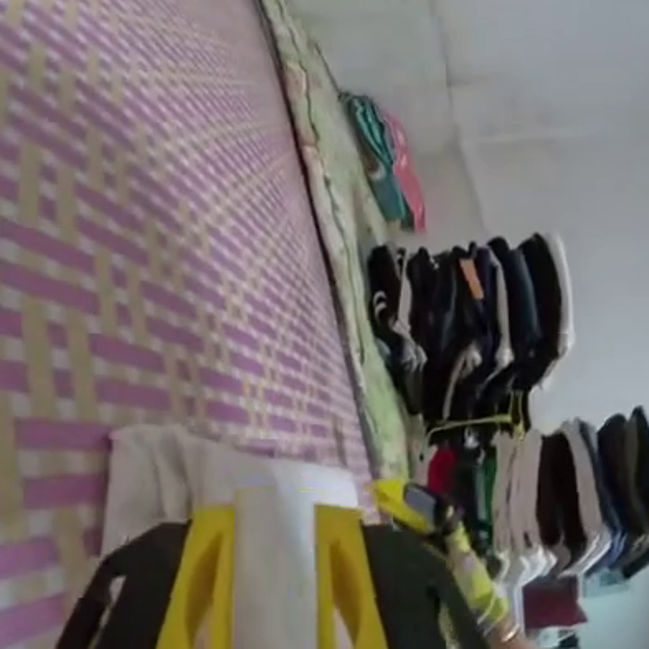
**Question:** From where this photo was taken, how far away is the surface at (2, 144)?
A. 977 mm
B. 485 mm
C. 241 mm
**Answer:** C

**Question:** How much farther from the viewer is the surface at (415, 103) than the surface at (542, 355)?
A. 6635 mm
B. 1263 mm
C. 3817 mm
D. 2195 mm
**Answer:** B

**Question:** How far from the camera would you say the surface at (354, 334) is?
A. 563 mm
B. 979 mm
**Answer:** B

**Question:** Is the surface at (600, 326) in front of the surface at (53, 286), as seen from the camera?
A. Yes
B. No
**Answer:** B

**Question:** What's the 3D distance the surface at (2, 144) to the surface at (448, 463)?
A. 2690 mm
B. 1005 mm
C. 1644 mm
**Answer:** B

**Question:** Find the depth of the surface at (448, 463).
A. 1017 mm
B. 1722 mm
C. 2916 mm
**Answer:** A

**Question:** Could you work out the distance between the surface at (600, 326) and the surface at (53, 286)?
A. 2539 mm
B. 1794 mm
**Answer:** A

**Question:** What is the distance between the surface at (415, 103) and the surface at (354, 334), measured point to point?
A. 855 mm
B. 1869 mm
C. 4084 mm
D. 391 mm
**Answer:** B

